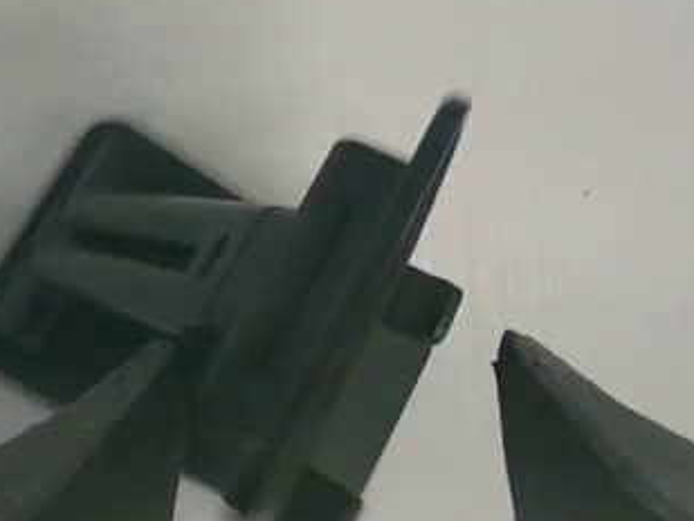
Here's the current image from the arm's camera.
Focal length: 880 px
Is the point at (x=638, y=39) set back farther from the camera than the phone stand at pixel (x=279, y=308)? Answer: Yes.
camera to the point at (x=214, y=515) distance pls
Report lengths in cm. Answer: About 23.9 centimeters.
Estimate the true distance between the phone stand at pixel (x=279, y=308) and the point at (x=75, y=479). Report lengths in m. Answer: About 0.058 meters.
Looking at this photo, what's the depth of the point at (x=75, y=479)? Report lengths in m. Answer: About 0.090 meters.
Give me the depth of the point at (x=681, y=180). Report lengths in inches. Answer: About 12.0 inches.
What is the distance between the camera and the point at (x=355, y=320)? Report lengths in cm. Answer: About 14.0 centimeters.
